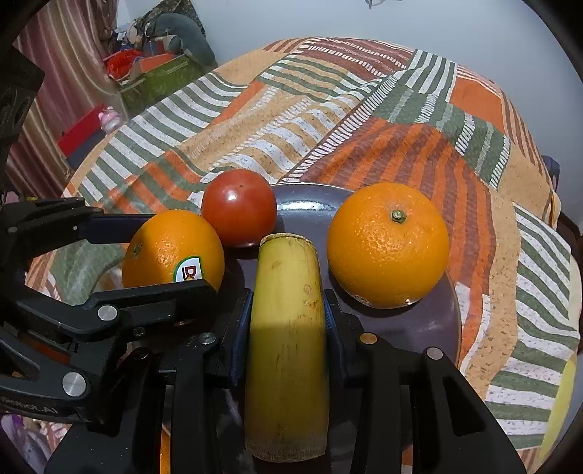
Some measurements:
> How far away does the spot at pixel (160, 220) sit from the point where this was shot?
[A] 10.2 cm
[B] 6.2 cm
A
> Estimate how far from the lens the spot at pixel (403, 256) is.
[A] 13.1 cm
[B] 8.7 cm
B
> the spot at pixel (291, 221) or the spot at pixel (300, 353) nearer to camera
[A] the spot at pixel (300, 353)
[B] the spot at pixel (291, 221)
A
